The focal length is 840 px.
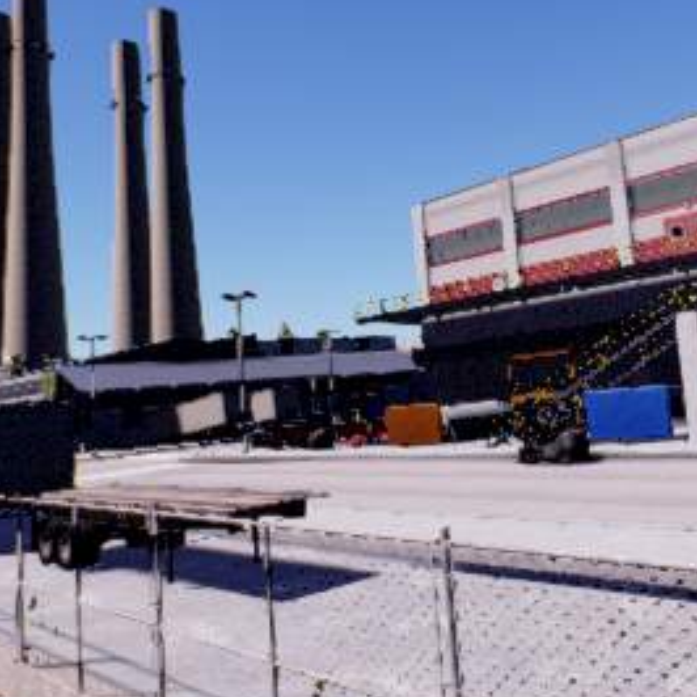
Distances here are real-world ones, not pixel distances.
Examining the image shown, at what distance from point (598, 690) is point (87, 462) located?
64.1 m

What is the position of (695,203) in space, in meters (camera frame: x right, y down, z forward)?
(16.98, -7.10, 38.17)

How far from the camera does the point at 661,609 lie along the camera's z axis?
1162cm

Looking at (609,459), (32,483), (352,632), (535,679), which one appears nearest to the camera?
(535,679)

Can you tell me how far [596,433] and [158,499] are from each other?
67.6 feet

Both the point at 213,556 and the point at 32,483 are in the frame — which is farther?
the point at 32,483

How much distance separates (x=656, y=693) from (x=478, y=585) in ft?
19.1

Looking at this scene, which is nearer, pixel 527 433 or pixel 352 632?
pixel 352 632

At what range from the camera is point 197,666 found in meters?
11.7

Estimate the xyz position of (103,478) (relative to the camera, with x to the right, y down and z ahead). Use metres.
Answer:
(-12.63, 6.68, 49.14)

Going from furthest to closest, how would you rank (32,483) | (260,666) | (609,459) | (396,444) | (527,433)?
(396,444) > (527,433) > (609,459) > (32,483) > (260,666)

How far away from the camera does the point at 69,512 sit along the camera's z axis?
2256cm

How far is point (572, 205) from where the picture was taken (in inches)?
1754

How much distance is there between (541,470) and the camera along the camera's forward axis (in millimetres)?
28937

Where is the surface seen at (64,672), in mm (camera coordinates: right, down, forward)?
(-3346, 3910, 11556)

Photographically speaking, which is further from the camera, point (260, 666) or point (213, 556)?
point (213, 556)

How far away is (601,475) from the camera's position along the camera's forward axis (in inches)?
1007

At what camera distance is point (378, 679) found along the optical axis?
407 inches

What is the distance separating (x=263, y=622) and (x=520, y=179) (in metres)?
38.1

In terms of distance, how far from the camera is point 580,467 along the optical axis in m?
28.4

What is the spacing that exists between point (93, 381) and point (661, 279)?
5152 centimetres

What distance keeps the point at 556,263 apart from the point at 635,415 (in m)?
11.4

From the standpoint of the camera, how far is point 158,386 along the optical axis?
82.5 m
